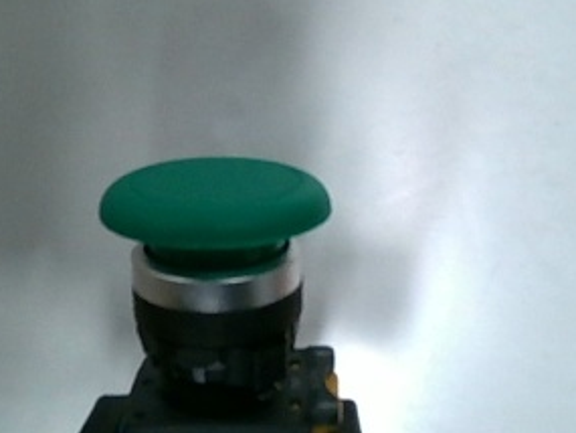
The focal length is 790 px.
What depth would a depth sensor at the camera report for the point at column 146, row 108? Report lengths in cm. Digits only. 20.0
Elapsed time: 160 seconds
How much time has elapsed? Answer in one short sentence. 160 seconds have elapsed.
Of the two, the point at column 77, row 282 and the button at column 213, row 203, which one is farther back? point at column 77, row 282
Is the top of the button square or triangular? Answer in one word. Round
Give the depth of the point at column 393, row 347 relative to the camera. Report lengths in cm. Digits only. 21.1
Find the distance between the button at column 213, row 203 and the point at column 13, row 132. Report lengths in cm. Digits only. 9.2
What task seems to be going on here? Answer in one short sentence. The robot or gripper may be about to press the button.
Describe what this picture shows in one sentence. A green mushroom-shaped push button with a silver collar and a black base stands in front of a shiny, pale grey surface.
